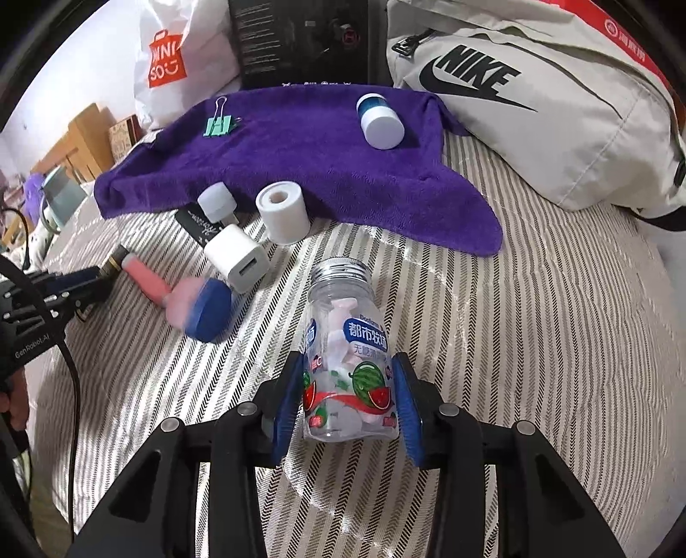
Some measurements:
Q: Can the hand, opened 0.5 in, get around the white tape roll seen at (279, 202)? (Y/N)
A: N.
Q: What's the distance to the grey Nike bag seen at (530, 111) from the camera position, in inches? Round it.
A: Roughly 6 in.
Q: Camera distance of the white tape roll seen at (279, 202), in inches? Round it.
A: It's 6 in away.
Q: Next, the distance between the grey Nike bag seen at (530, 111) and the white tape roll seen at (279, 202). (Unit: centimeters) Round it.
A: Around 22 cm.
